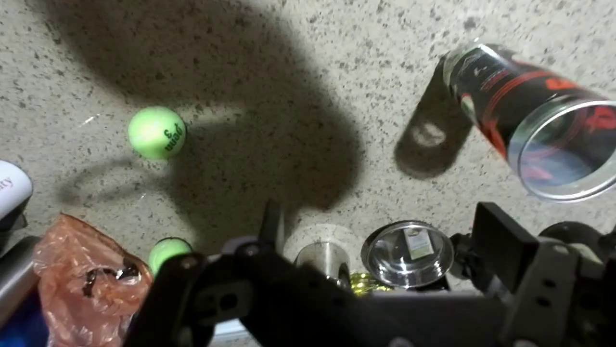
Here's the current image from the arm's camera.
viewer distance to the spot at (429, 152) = 48 cm
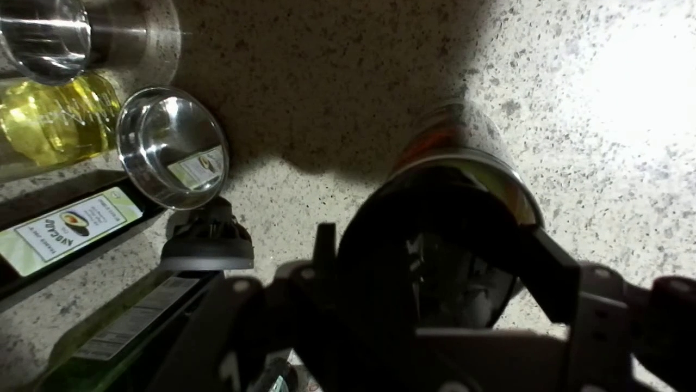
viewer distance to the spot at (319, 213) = 43 cm
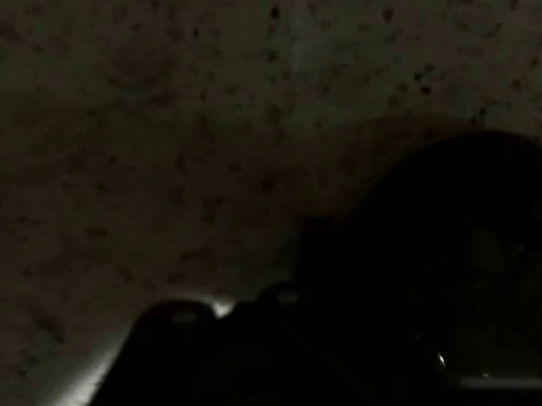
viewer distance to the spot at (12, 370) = 19 cm
